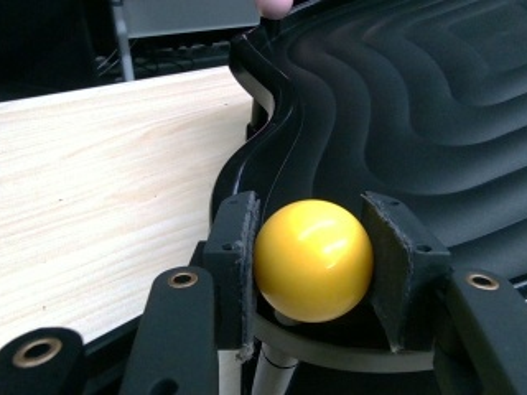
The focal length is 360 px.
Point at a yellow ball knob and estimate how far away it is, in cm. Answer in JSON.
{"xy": [312, 259], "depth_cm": 8.5}
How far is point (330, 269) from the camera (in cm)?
8.5
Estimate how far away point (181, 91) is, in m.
0.41
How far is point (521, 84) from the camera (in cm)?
17.5
